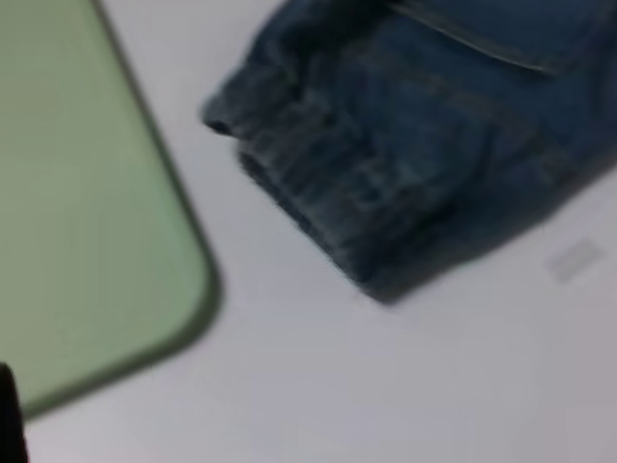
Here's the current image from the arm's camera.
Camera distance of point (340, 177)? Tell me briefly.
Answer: Around 438 mm.
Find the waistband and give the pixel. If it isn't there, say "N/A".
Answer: (317, 165)
